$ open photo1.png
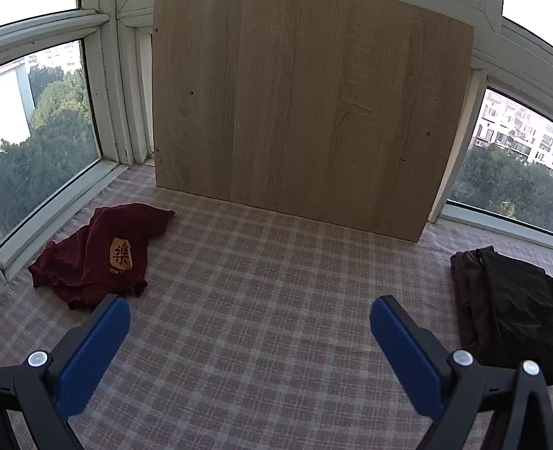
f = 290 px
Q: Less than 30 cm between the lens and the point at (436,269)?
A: No.
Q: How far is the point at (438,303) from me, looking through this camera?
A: Roughly 41.3 cm.
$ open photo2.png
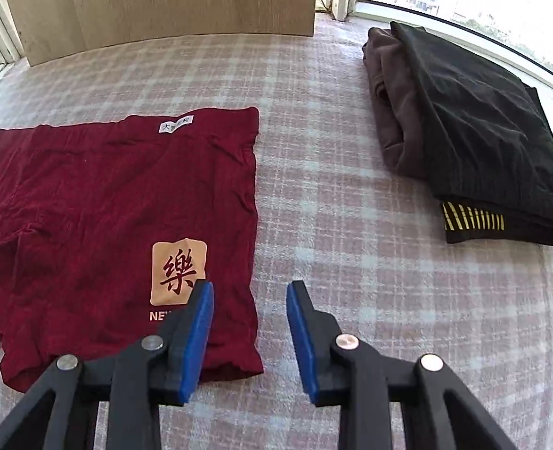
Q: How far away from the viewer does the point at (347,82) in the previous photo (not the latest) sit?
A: Roughly 40.4 cm.
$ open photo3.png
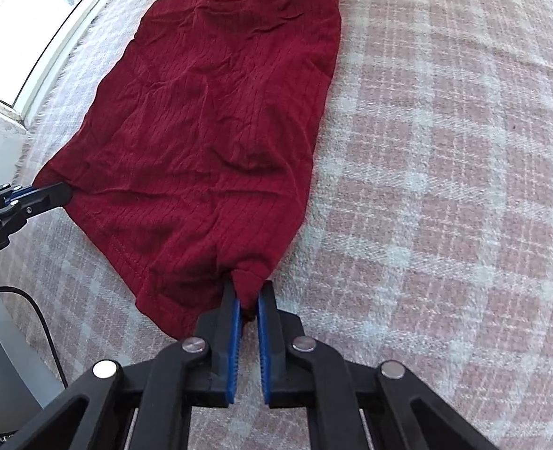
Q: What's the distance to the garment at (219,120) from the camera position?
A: Roughly 15.8 cm.
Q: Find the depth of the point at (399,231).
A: Roughly 13.5 cm.
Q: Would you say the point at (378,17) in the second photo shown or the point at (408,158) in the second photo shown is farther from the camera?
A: The point at (378,17) in the second photo shown.
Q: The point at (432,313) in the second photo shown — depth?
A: Roughly 18.5 cm.
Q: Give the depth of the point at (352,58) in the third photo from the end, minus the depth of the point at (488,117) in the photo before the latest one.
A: 18.2 cm.
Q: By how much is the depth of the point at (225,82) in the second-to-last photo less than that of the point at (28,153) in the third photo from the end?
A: 9.4 cm.
